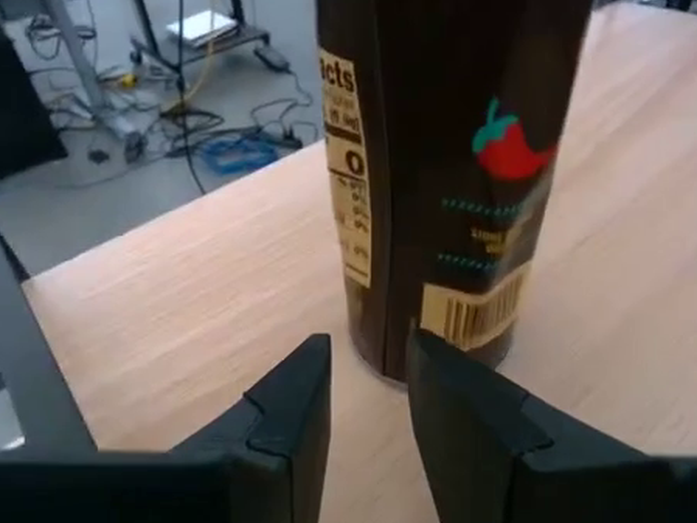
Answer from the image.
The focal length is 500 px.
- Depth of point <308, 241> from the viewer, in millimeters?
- roughly 178 millimeters
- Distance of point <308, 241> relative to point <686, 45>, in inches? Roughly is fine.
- roughly 10 inches
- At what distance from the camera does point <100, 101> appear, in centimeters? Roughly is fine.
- roughly 227 centimeters
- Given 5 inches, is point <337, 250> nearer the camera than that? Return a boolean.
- false
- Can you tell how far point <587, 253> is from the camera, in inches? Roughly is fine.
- roughly 6 inches
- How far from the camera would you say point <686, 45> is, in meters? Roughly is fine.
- roughly 0.28 meters
